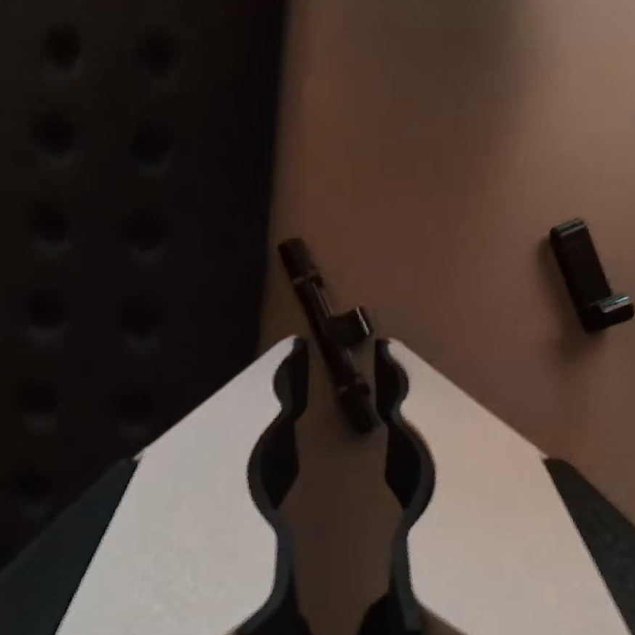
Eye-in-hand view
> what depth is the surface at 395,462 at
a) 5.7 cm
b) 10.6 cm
b) 10.6 cm
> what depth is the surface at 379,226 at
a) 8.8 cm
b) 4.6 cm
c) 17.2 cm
c) 17.2 cm
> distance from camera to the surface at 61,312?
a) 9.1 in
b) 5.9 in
b) 5.9 in
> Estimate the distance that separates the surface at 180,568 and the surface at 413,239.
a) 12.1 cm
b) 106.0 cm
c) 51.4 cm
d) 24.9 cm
a) 12.1 cm
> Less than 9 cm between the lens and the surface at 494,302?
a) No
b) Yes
a) No
